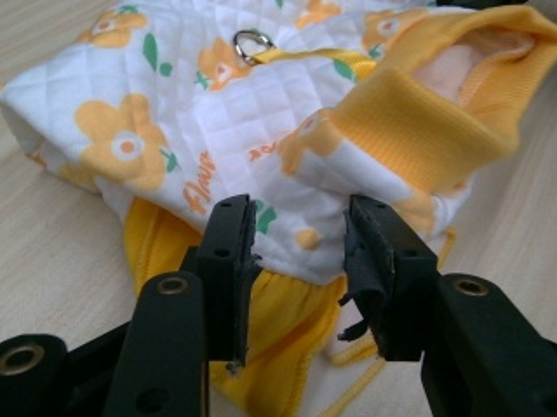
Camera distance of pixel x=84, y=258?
Around 0.13 m.

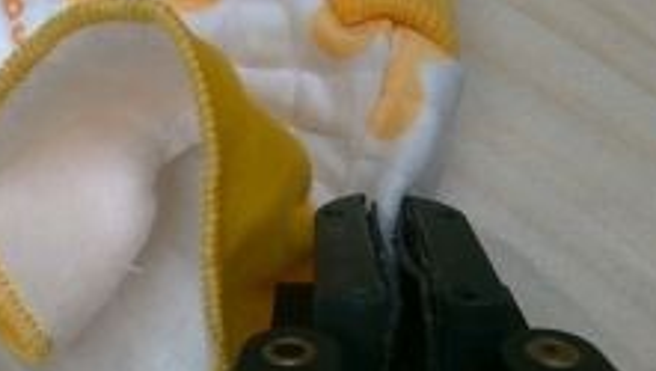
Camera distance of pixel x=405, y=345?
Around 0.08 m.

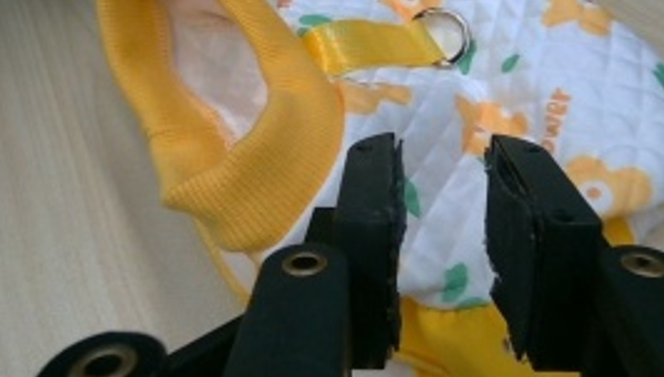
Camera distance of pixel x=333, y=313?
Around 0.06 m.

